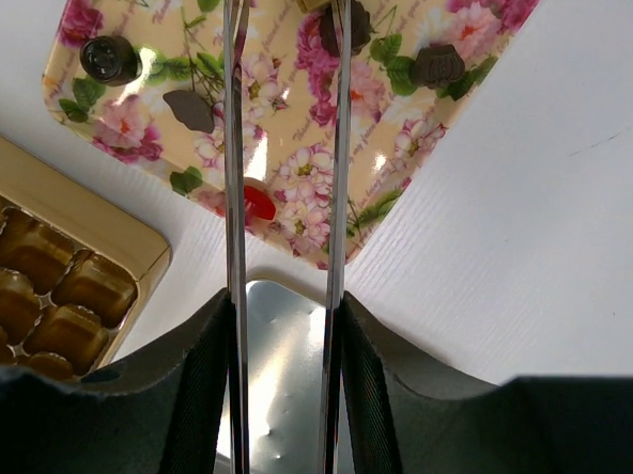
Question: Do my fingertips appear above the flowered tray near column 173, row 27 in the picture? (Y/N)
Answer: N

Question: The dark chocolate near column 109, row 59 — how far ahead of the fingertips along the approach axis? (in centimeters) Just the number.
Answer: 14.2

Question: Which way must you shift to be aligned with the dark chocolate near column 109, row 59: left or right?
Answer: left

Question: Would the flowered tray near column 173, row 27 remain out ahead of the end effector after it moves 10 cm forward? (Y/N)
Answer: Y

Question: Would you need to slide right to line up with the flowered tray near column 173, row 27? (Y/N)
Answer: N

